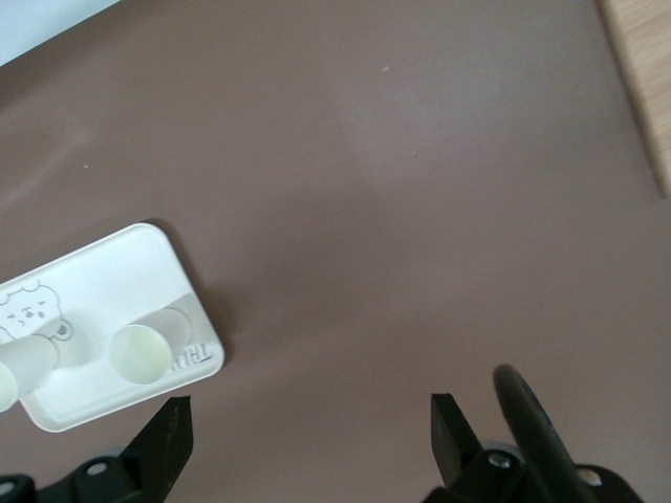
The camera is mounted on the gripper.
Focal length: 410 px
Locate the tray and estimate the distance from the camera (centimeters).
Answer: (105, 271), 53 centimeters
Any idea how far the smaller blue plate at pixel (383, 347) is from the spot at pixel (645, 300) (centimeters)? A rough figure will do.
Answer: I can't see the smaller blue plate here.
